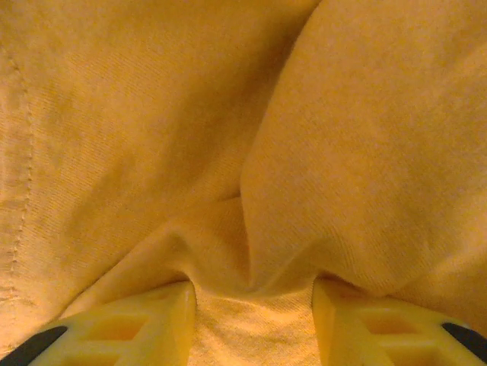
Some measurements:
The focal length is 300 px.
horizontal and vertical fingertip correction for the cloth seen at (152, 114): Left 24 mm, up 56 mm
